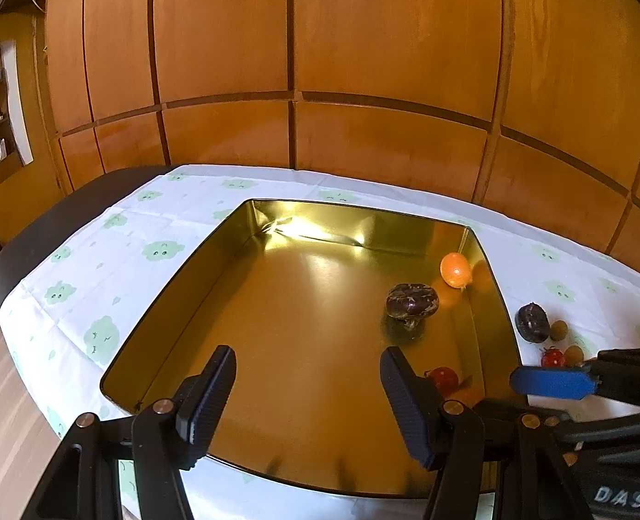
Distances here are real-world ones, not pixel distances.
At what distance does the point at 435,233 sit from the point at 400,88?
0.960 ft

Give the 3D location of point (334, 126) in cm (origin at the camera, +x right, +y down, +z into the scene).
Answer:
(3.0, -25.8, 50.3)

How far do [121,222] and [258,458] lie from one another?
17.65 inches

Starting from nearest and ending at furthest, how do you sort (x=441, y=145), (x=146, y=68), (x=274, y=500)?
(x=274, y=500) < (x=441, y=145) < (x=146, y=68)

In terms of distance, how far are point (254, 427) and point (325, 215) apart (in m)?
0.24

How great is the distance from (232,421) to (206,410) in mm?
122

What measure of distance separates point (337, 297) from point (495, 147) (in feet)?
1.37

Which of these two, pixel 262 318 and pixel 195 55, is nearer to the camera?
pixel 262 318

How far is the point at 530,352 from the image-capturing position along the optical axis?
223mm

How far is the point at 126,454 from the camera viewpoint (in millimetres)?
55

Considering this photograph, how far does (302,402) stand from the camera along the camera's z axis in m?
0.19

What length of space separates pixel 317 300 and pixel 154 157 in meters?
0.71

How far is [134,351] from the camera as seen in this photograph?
16.7 centimetres

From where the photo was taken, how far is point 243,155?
1.973ft

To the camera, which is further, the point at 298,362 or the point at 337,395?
the point at 298,362

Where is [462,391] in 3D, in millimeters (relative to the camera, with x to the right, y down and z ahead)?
(119, 106, 193)

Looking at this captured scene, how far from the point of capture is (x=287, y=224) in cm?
35.5

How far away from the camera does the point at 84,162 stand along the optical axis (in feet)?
2.59

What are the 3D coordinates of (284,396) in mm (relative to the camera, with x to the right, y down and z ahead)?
(-26, 102, 193)

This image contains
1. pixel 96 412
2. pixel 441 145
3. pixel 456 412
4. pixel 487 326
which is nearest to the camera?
pixel 456 412

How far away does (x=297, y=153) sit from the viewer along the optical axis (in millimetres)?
560

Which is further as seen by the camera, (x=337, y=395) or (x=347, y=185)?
(x=347, y=185)

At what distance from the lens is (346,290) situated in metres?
0.29
